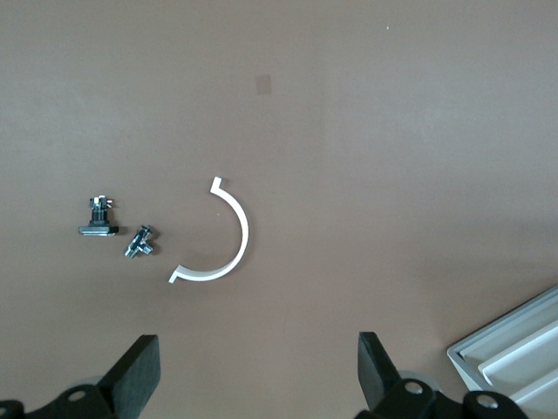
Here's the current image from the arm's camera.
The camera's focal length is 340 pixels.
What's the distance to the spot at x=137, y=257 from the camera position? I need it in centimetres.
58 cm from the camera.
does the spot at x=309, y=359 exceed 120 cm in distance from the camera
no
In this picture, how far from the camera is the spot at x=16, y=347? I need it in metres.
Somewhere near 0.60 m.
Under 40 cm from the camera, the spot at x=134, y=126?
no
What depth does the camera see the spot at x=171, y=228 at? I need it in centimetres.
Around 57 cm.
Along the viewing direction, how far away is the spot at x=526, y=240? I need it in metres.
Somewhere near 0.58 m.
